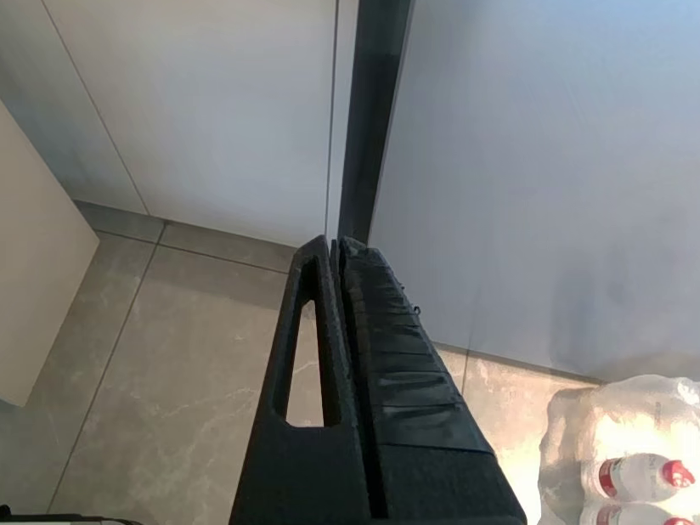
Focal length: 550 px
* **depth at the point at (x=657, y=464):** 0.68 m.
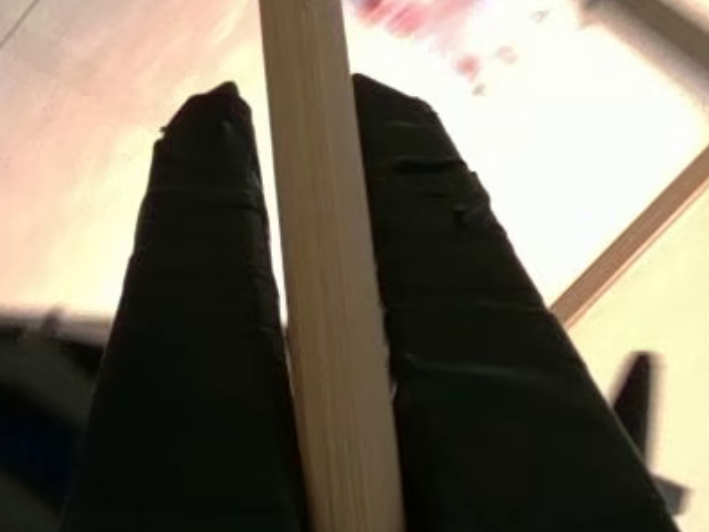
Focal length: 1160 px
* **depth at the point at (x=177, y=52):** 1.44 m.
